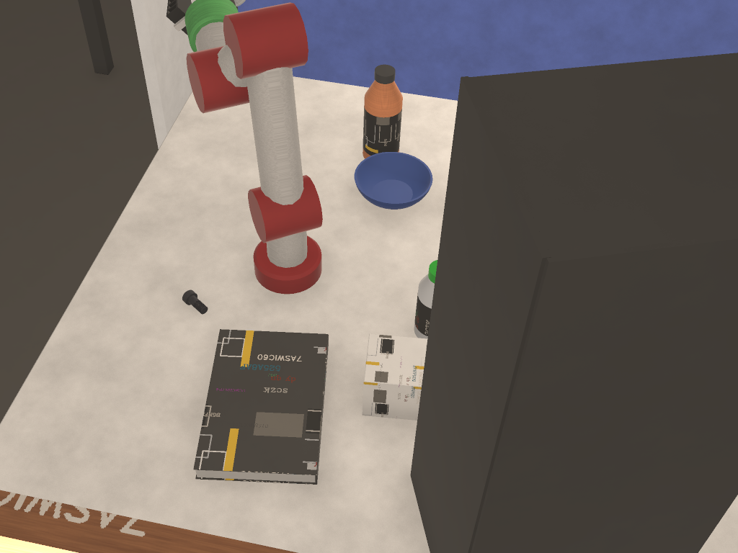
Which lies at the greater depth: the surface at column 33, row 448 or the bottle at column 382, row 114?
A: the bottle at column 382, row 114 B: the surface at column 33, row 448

A

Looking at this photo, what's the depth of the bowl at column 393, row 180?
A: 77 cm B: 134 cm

B

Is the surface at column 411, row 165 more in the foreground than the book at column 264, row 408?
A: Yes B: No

B

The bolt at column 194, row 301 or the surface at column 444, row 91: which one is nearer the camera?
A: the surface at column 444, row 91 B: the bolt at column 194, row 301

B

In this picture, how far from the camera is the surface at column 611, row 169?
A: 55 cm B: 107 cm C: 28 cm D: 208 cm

A

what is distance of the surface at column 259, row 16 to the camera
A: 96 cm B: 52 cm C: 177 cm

A

